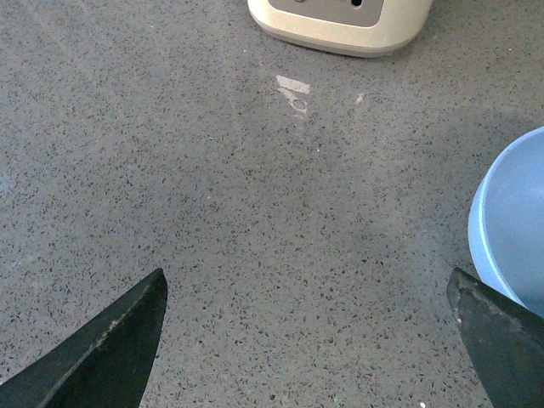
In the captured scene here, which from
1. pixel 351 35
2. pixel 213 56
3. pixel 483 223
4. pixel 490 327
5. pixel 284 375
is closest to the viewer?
pixel 490 327

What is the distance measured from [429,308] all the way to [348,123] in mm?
148

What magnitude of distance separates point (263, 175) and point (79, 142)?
161mm

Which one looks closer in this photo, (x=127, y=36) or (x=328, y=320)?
(x=328, y=320)

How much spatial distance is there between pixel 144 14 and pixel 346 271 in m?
0.313

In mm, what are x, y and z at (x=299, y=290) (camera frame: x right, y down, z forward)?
(19, 54, 226)

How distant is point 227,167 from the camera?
0.867 ft

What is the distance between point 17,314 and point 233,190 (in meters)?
0.174

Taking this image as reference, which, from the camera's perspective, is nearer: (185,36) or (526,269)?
(526,269)

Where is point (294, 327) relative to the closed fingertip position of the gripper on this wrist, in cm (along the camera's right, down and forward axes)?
(0.6, 5.5, 11.6)

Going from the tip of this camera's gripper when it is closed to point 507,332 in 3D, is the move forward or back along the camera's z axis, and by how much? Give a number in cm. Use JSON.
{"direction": "back", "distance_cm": 2.4}

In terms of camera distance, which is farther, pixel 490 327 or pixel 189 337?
pixel 189 337

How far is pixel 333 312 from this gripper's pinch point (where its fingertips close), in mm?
130

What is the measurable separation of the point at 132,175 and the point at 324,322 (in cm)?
18.2

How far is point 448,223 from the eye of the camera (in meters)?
0.234

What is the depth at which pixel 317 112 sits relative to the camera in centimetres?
27.7

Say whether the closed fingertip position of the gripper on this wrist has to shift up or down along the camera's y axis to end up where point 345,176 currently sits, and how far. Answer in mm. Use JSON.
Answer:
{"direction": "up", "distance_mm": 46}

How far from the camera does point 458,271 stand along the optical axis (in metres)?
0.099

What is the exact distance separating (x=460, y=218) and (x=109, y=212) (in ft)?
0.840

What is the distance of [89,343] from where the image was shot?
6.8cm

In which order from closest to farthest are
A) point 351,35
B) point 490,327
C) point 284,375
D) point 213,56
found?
point 490,327, point 284,375, point 351,35, point 213,56

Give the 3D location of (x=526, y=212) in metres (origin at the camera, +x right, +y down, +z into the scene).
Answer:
(0.170, 0.003, 0.224)

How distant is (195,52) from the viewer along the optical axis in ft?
1.020

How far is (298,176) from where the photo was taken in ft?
0.843

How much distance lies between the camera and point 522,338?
0.242 ft

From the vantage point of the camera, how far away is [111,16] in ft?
1.108

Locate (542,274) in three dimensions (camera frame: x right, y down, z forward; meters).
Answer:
(0.173, 0.042, 0.215)
